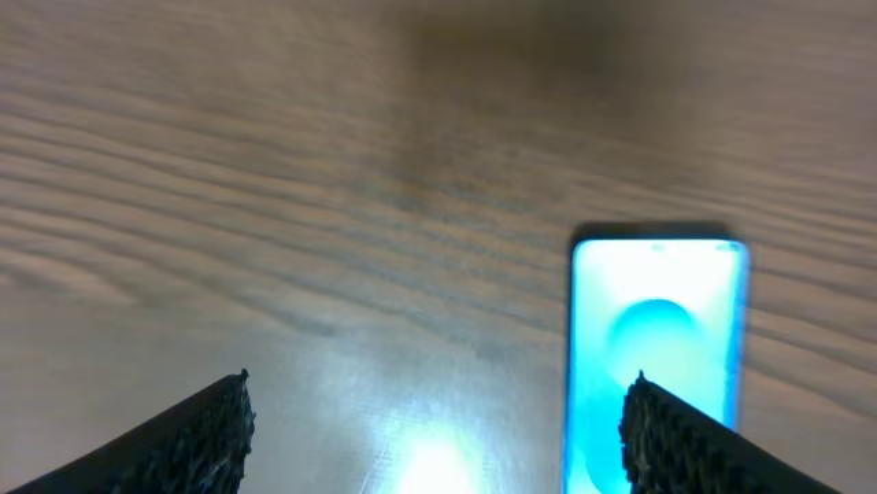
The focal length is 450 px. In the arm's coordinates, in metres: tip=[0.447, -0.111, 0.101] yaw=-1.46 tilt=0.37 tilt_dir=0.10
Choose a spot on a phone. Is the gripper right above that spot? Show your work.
Phone: at (659, 273)
Spot straight below the gripper: (438, 300)
Gap right in the picture ≈ 0.096 m
Gap up in the picture ≈ 0.014 m
Picture right, in the arm's axes = (cos(yaw), sin(yaw)) = (cos(-1.46), sin(-1.46)) = (0.111, -0.994)
Picture up, in the arm's axes = (-sin(yaw), cos(yaw)) = (0.994, 0.111)
Move = gap right * picture right + gap up * picture up = 0.096 * (0.111, -0.994) + 0.014 * (0.994, 0.111) = (0.025, -0.094) m
New position = tip + move = (0.447, -0.111) + (0.025, -0.094) = (0.472, -0.205) m
Length of the move = sqrt(0.025^2 + (-0.094)^2) = 0.097 m
Lined up (within 0.02 m)? 0.097 >= 0.02, so no
